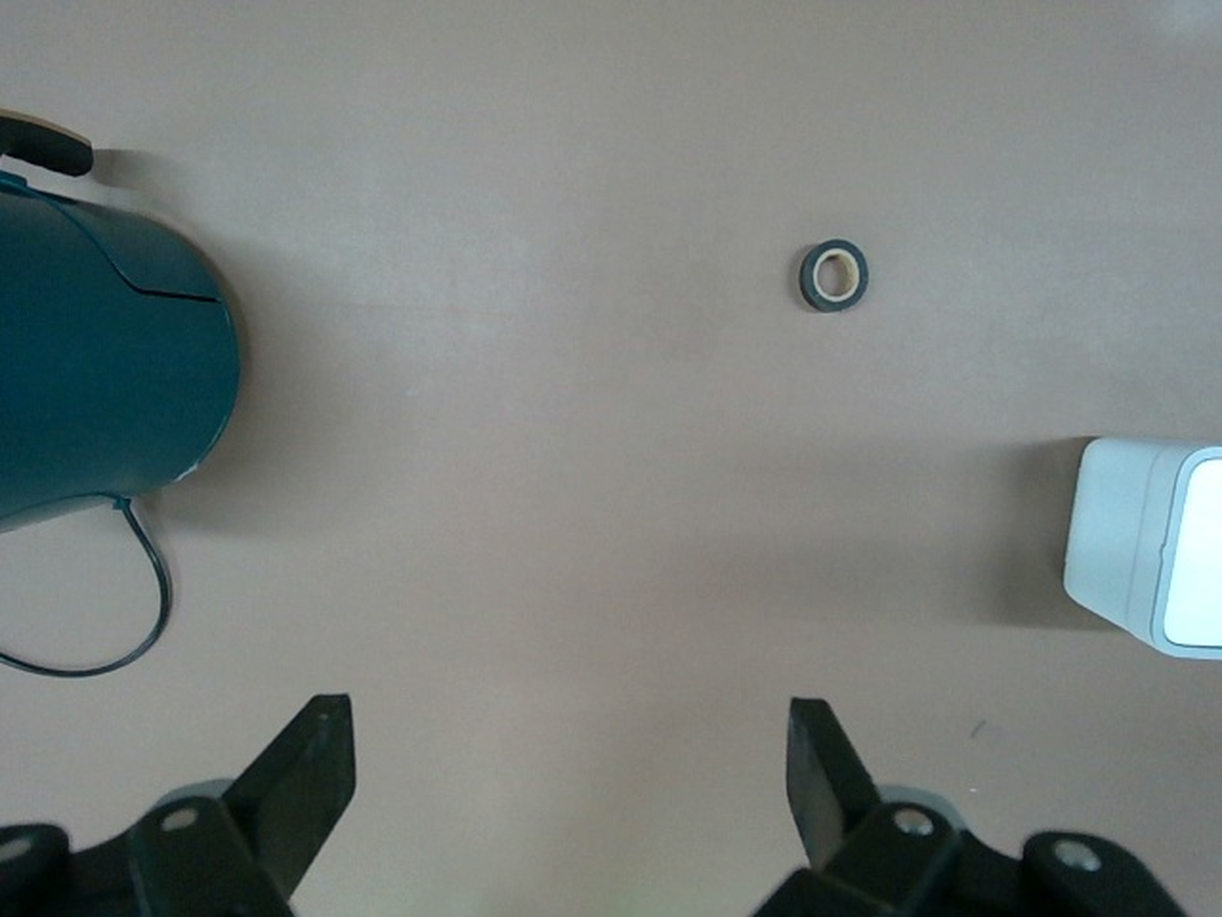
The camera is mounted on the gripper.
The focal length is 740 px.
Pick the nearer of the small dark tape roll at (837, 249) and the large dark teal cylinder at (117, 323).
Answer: large dark teal cylinder
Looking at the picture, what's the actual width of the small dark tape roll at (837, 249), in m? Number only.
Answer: 0.052
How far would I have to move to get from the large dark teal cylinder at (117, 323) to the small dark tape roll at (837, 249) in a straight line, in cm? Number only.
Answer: 51.3
